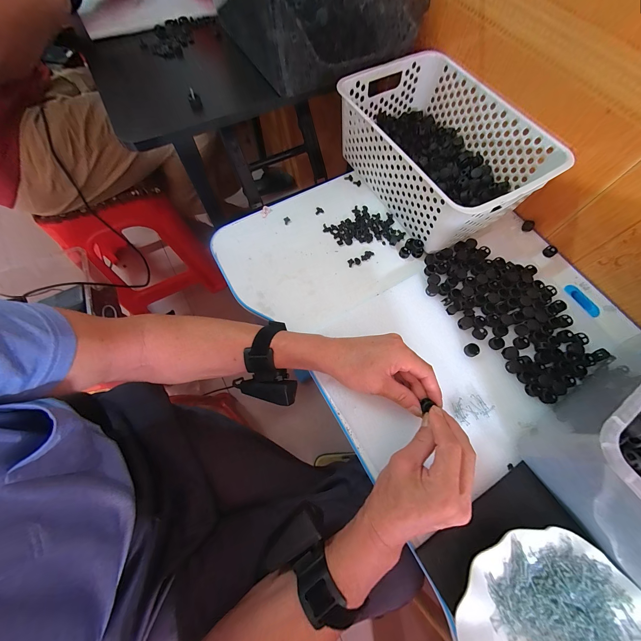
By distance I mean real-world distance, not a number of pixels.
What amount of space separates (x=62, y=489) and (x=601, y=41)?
0.720m

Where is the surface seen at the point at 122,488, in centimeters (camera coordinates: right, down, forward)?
(-22.4, 19.0, 30.5)

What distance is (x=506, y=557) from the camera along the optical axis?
0.263 metres

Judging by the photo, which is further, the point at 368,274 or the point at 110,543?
the point at 368,274

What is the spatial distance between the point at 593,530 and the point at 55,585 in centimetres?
48.1

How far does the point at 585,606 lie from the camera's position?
24.7 cm

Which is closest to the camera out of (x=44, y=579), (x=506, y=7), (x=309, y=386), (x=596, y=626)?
(x=44, y=579)

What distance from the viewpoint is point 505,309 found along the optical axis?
380 millimetres

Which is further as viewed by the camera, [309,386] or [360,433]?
[309,386]

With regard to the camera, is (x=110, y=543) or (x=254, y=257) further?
(x=254, y=257)

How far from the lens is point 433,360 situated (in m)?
0.363

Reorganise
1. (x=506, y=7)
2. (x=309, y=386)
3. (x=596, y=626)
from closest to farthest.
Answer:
(x=596, y=626) < (x=506, y=7) < (x=309, y=386)

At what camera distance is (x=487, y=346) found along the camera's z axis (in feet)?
1.200

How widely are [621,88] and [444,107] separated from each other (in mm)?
243

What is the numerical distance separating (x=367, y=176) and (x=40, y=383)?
50.0cm

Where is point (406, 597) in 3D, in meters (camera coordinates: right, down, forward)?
(0.095, 0.304, 0.297)

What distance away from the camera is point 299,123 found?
0.561m

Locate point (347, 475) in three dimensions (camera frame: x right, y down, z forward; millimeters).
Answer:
(38, 220, 383)

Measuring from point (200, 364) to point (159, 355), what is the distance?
0.044 metres

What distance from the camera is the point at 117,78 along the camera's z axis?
52.7 cm

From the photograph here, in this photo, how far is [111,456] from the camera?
324 mm

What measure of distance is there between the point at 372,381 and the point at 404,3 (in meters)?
0.539

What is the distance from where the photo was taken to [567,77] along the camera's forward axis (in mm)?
340
